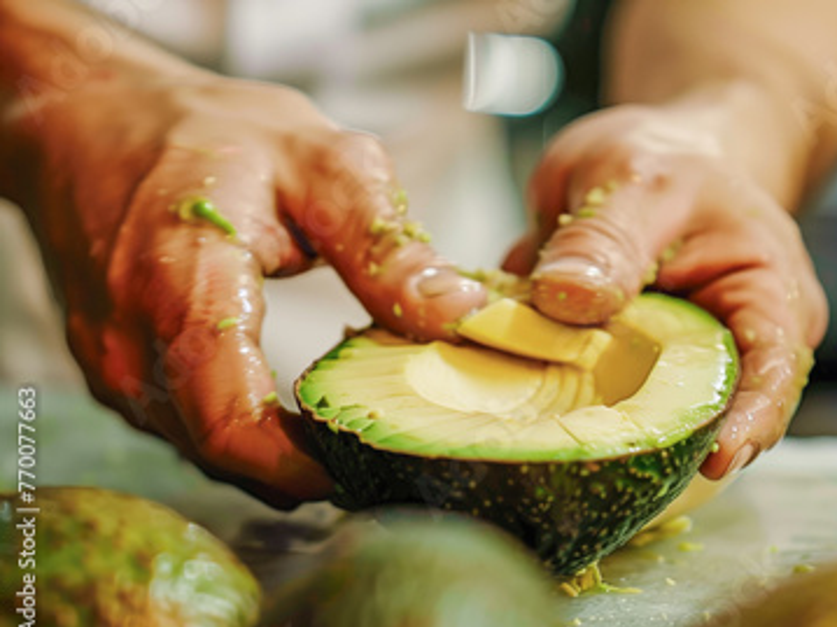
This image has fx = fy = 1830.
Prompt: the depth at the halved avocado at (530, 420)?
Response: 44.7 centimeters

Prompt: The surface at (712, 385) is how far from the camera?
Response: 44.7 centimeters

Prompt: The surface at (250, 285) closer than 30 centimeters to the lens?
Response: no

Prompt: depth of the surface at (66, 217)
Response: 50.7 centimeters

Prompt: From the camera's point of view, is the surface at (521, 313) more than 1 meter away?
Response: no

